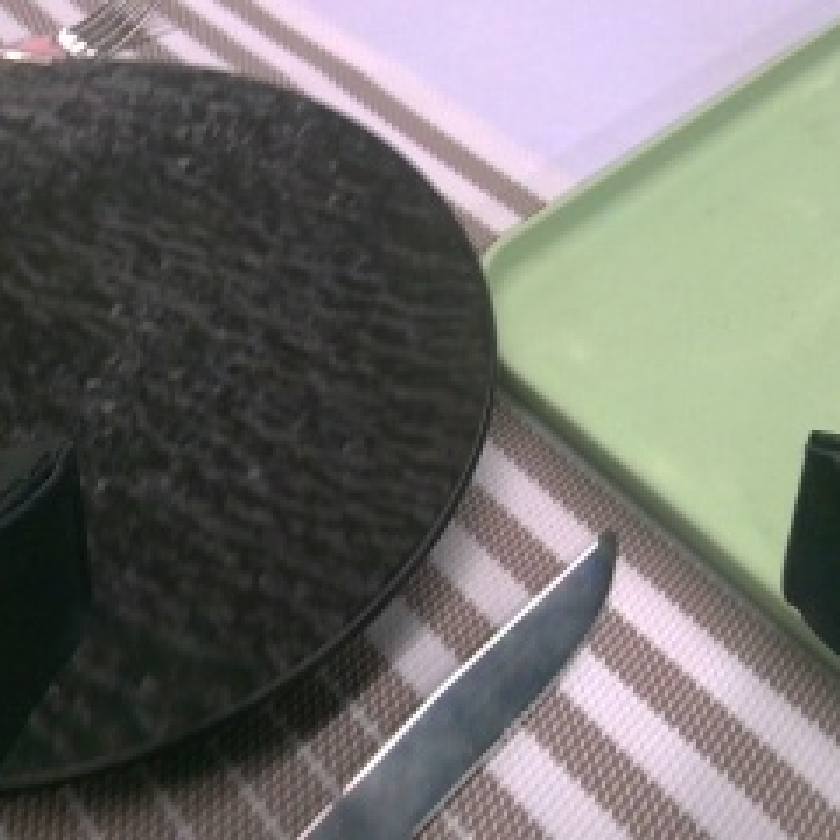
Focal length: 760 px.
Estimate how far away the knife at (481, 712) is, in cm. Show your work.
Actual size: about 1.6 cm
Edges: (448, 679), (507, 738)
Apparent size = sqrt((507 - 448)^2 + (738 - 679)^2) = 83 px
Depth = focal length * actual size / apparent size = 760 * 1.6 / 83 = 14.7 cm
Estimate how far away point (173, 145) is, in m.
0.23
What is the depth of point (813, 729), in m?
0.15
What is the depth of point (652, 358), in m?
0.20
